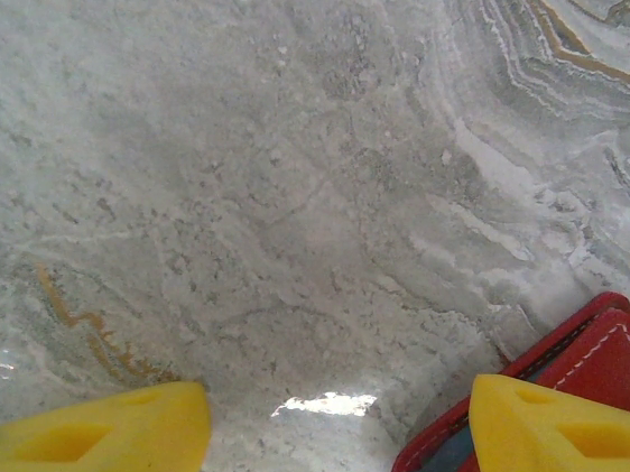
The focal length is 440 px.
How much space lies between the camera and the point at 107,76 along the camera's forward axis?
0.250ft

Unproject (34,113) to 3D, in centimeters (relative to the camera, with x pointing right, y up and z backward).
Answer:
(-4.7, 2.1, -7.5)

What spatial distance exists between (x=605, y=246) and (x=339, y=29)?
8.8 cm

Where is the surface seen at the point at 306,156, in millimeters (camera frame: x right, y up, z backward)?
(-2, 16, -88)

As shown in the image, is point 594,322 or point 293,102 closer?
point 293,102

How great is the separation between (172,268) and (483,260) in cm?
7.0

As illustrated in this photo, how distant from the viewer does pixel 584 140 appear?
0.104m

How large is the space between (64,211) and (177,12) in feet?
0.132

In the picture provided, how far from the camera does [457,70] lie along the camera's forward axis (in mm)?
92

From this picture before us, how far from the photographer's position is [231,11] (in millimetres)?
79

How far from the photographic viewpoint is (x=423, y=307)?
0.332 feet

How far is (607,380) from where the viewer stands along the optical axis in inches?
4.08

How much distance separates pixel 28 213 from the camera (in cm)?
7.7

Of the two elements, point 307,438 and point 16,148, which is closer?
point 16,148

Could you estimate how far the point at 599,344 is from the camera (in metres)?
0.102

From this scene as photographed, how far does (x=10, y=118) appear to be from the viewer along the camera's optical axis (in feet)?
0.243

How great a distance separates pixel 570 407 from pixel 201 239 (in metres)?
0.072

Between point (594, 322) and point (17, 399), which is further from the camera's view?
point (594, 322)

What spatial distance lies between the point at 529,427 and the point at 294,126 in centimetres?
6.6

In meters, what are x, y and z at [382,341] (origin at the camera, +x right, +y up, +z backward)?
(0.016, -0.024, -0.100)

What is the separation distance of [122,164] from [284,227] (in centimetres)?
3.2
